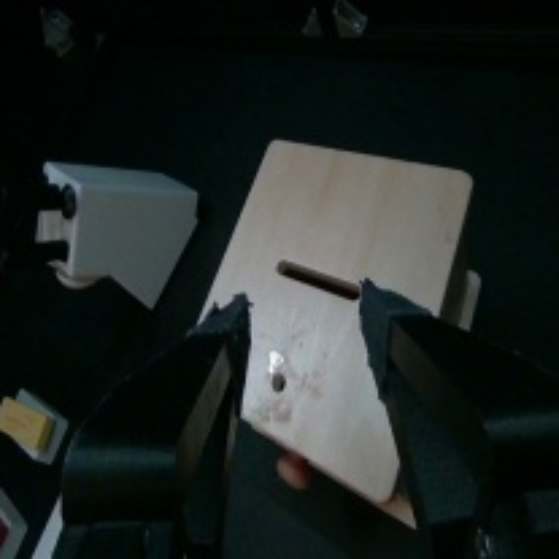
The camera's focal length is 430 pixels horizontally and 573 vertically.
Who's farther from the camera here, pixel (x=147, y=225) or pixel (x=233, y=155)?
=> pixel (x=233, y=155)
depth from camera for pixel (x=376, y=444)
Give it in centimetres. Leave out the unit.
=> 21.9
distance camera pixel (x=436, y=495)
Give it in centimetres. Leave out the unit.
=> 10.5
If I drew a straight line from pixel (x=66, y=58) to pixel (x=376, y=444), how long would it be (centimetres)? Leave out the unit.
=> 82.7
How far is pixel (x=490, y=263) from me, looking through this camera (centimetres)? Leave out the unit.
=> 32.8
From the camera, how far is pixel (x=66, y=58) (centimetres)? Leave out the unit.
=> 79.5
At what distance from the camera does pixel (x=320, y=473) appear (centimetres)? Leave out the unit.
=> 32.7
